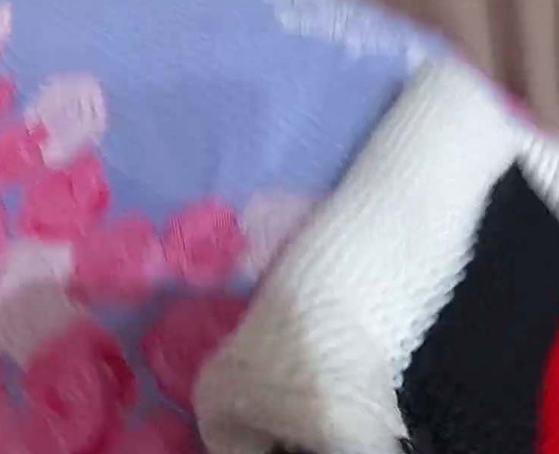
Question: Tell me the distance from the viewpoint to the spot at pixel (426, 115).
Answer: 19.9 centimetres

Question: Let me know the depth of the floral sheet seen at (152, 77).
Answer: 19.4 centimetres

Question: At what distance from the camera does the knitted garment seen at (334, 311) appear?
Answer: 13.1 centimetres

Question: How far away does the spot at pixel (521, 162) sit from the point where this was shot?
Answer: 20.7 centimetres

Question: Which one's nearer, the spot at pixel (102, 48) or the spot at pixel (255, 214)?
Answer: the spot at pixel (255, 214)

Question: What's the depth to the spot at pixel (159, 25)?
Answer: 21.4 centimetres

Question: Quick one: depth of the spot at pixel (266, 191)?
Answer: 17.4 centimetres

Question: Taking depth into account, what's the distance between the knitted garment seen at (334, 311) and the floral sheet seen at (152, 77)?
Answer: 13.3 centimetres

